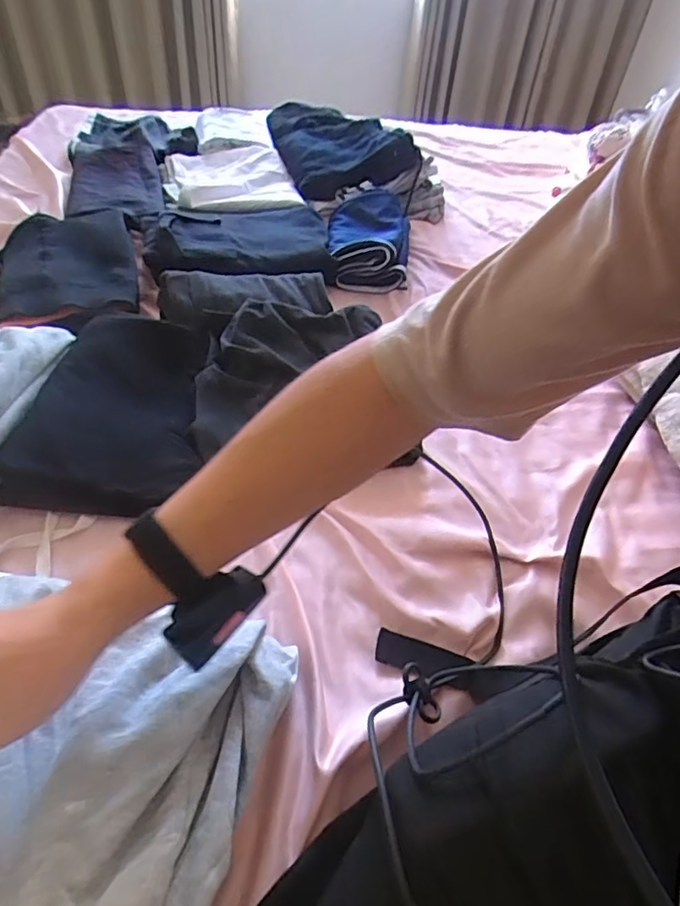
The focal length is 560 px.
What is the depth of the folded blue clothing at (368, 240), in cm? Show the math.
Endpoints: (372, 188), (372, 292)
Physical size ~ 19.4 cm
Size in the image = 292 - 188 = 104 px
Distance from the camera = focal length * physical size / size in the image = 560 * 19.4 / 104 = 104.5 cm
